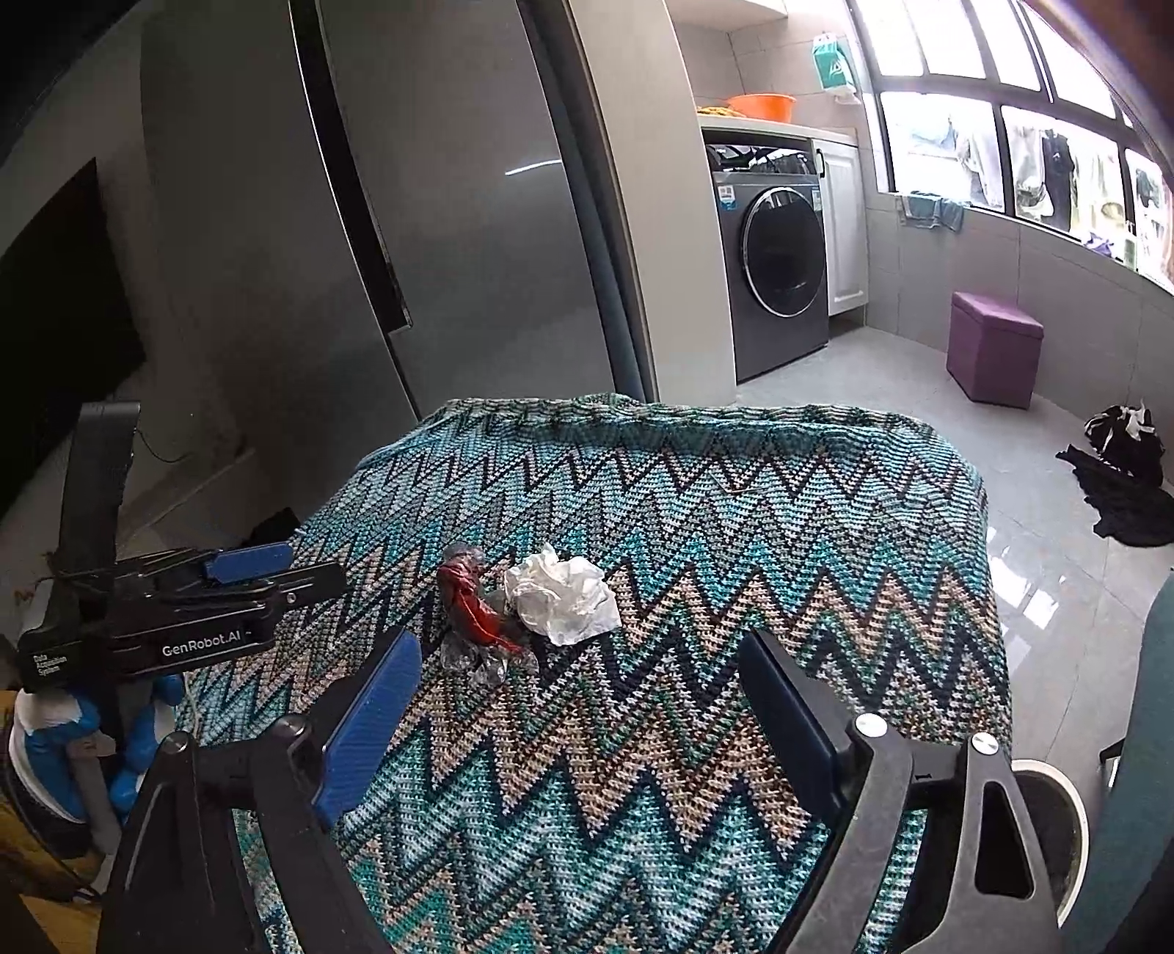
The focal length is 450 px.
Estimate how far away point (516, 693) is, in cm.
23.6
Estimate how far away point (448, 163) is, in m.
0.721
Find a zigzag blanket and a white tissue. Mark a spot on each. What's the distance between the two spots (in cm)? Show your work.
Zigzag blanket: pixel (609, 800), depth ≈ 17.8 cm
White tissue: pixel (564, 601), depth ≈ 25.5 cm
Offset in the image plane ≈ 8.5 cm
Depth offset = 25.5 − 17.8 = 7.7 cm
Straight-line distance = √(offset in the image plane² + depth offset²) = √(8.5² + 7.7²) = 11.5 cm
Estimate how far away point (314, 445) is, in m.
0.903
